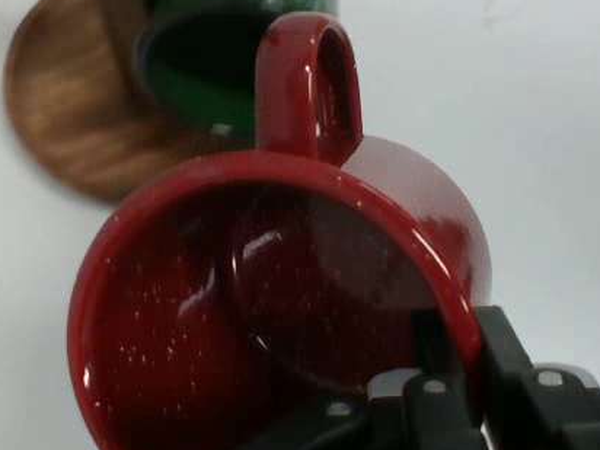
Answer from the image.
Input: I'm trying to figure out if the spot at pixel [334, 353] or the spot at pixel [108, 361] is closer to the camera. Which?
Output: spot at pixel [108, 361]
Input: What's the distance to the spot at pixel [216, 44] from the camera position, in inches? Roughly is fine. Digits only.
Output: 14
Input: What distance separates the spot at pixel [578, 168] from the camera, in inches? Roughly is fine. Digits only.
Output: 19
Input: What's the additional depth of the spot at pixel [64, 13] compared with the spot at pixel [181, 258], in inches? Roughly is fine. Digits only.
Output: 9
Input: How far away from the viewer does the spot at pixel [299, 166] sit, in inches? Roughly is fine. Digits only.
Output: 7
